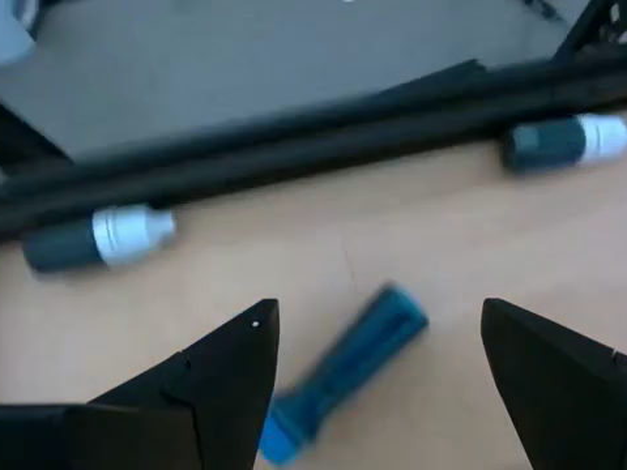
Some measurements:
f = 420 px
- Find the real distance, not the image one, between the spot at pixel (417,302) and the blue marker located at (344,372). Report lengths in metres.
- 0.038 metres
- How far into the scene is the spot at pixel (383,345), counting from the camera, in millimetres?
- 132 millimetres
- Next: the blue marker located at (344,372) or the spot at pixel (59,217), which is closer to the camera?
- the blue marker located at (344,372)
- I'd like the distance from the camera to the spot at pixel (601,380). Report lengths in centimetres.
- 6.2 centimetres
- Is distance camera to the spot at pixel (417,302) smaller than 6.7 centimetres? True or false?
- false
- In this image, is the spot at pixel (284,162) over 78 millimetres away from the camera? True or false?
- true
